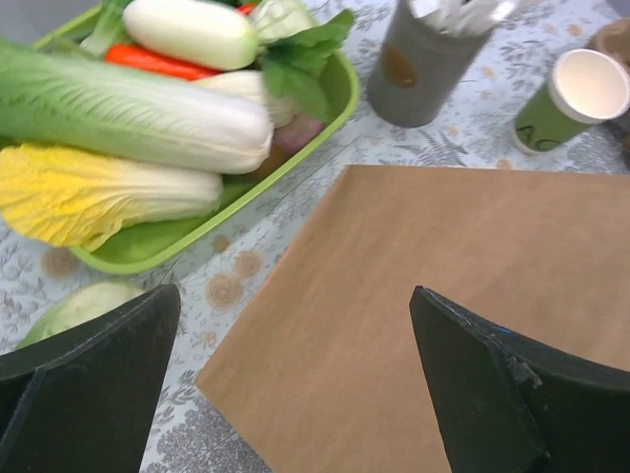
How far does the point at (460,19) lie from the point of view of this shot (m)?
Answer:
around 0.387 m
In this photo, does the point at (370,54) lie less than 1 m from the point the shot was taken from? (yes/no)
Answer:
yes
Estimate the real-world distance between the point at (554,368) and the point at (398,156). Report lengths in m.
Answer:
around 0.475 m
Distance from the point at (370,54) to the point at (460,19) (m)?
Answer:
around 0.202 m
